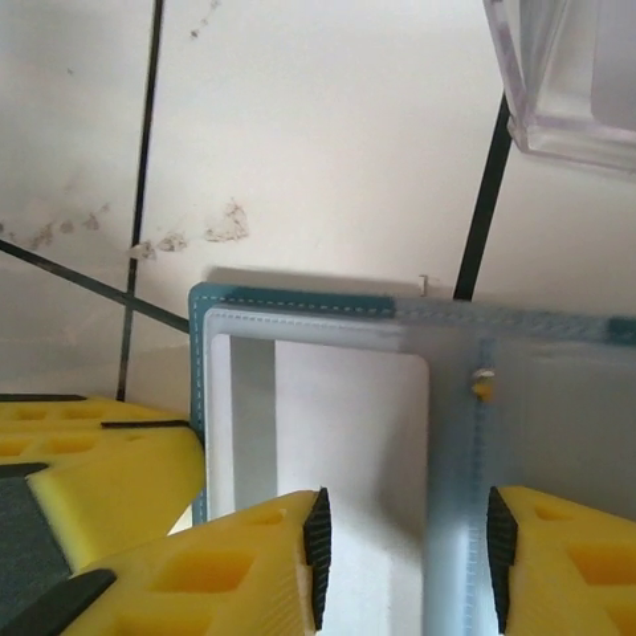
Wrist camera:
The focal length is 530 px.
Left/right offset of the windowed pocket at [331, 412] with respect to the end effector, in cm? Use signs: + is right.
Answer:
-1.6
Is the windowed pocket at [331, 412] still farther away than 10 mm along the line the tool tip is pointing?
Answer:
Yes.
